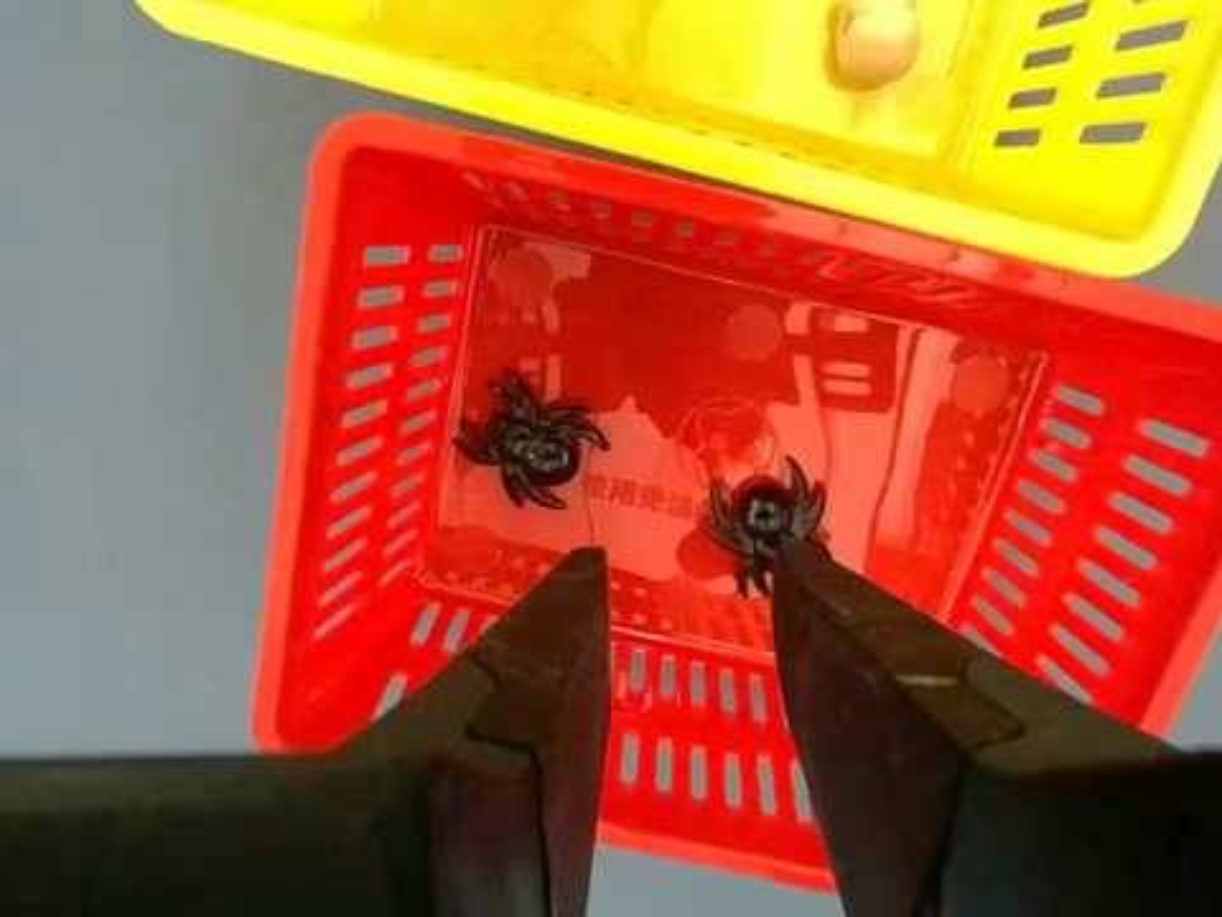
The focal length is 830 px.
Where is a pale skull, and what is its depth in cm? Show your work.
Pixel: (879, 39)
Endpoints: (831, 45), (917, 45)
Apparent span = 917 − 831 = 86 px
True span ≈ 1.5 cm
Distance = focal length × true span ÷ apparent span = 830 × 1.5 ÷ 86 = 14.5 cm
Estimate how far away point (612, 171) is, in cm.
11.7
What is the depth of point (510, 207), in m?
0.149
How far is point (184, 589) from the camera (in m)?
0.208
